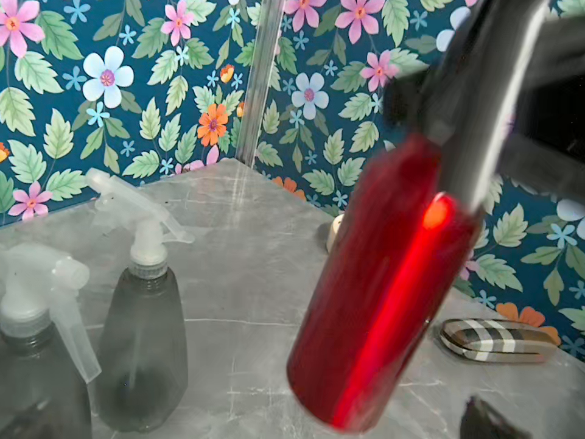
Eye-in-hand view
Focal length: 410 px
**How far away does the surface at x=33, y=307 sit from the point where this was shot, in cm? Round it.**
24 centimetres or so.

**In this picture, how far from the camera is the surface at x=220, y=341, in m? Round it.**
0.49 metres.

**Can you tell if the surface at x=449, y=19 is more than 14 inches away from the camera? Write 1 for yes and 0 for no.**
1

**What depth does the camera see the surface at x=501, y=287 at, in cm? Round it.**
Maybe 73 centimetres.

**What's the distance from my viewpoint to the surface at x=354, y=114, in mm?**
Depth: 770 millimetres.

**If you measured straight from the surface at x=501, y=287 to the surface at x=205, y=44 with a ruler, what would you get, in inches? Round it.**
The distance is about 26 inches.

